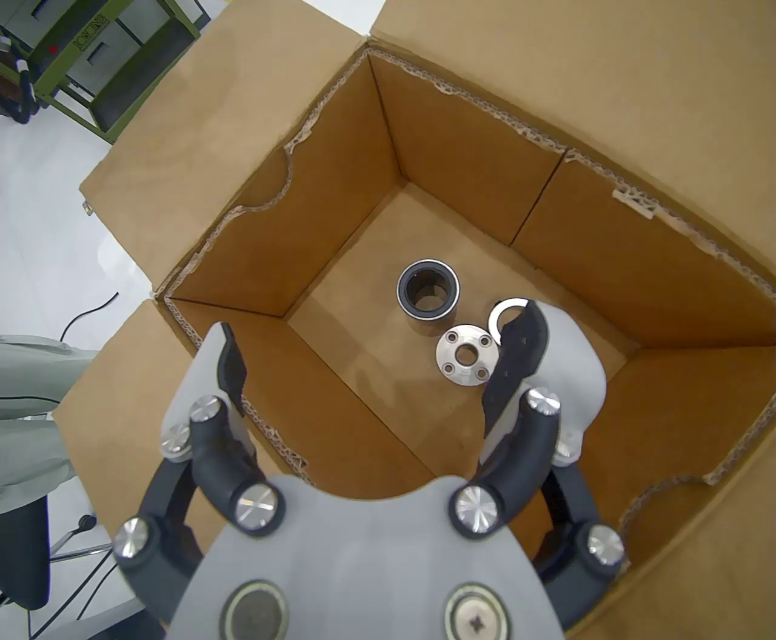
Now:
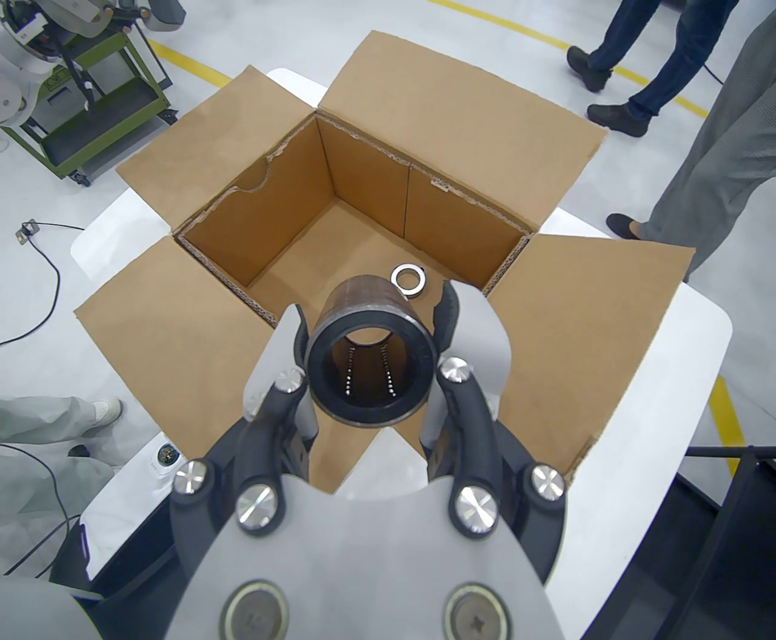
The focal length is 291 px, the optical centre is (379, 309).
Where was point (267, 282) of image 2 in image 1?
[308, 312]
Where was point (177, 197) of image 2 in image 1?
[158, 235]
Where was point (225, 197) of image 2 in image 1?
[224, 229]
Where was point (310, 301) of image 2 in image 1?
[365, 344]
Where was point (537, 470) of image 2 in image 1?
on the gripper
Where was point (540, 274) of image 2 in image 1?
out of view
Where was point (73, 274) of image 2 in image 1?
hidden
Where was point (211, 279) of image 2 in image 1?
hidden
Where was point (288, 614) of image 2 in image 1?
on the gripper
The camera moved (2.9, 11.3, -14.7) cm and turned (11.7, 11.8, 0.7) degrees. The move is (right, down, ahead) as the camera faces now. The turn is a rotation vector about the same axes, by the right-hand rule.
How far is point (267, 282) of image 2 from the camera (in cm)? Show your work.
Match in image 1: (308, 312)
Lens distortion: small
Corrected for the turn = (308, 312) rotated by (-11.7, -11.8, -0.7) degrees = (238, 377)
Shift in y = 377 - 282 = 95 px
Pixels from centre = 377 - 309 = 68 px
Depth = (focal length * move down - pixels from centre * move ahead) / shift = (291 * 11.3 - 68 * (-14.7)) / 95 = (3288.3 - (-999.6)) / 95 = 4287.9 / 95 = 45.1 cm
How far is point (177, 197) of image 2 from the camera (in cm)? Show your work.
Match in image 1: (158, 235)
Lens distortion: small
Corrected for the turn = (158, 235) rotated by (-11.7, -11.8, -0.7) degrees = (54, 291)
Shift in x = 54 - 177 = -123 px
Pixels from centre = 54 - 379 = -325 px
Depth = (focal length * move right - pixels from centre * move ahead) / shift = (291 * 2.9 - (-325) * (-14.7)) / (-123) = (843.9 - 4777.5) / (-123) = -3933.6 / (-123) = 32.0 cm
